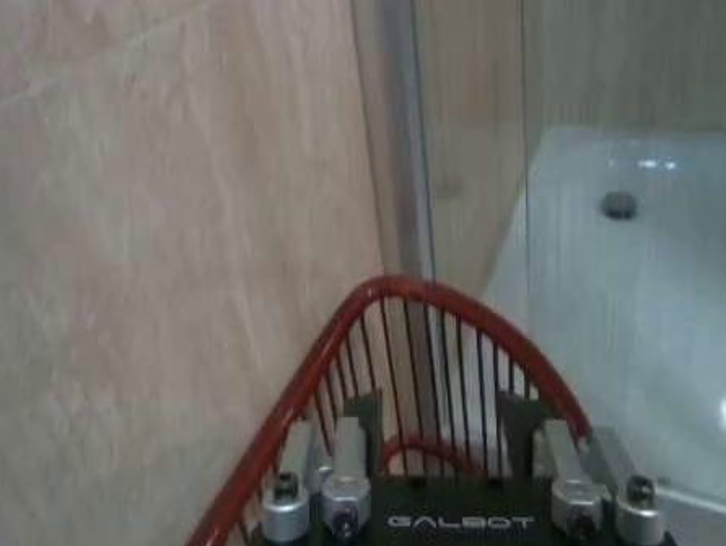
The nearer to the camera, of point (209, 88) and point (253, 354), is point (209, 88).
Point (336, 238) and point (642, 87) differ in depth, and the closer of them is point (642, 87).
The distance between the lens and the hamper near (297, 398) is 39 cm.
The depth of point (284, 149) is 36 cm.
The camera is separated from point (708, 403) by 42 cm.
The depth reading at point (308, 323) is 42 cm.
